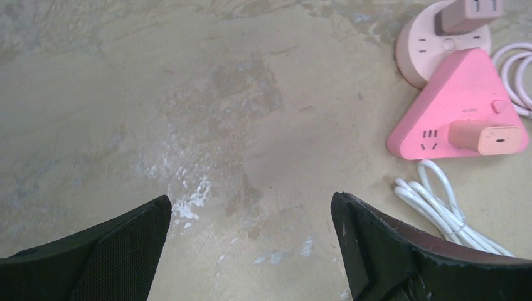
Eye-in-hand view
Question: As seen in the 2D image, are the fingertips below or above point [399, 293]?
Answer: above

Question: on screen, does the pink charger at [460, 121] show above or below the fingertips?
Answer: above

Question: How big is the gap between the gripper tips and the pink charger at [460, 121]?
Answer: 0.254 m

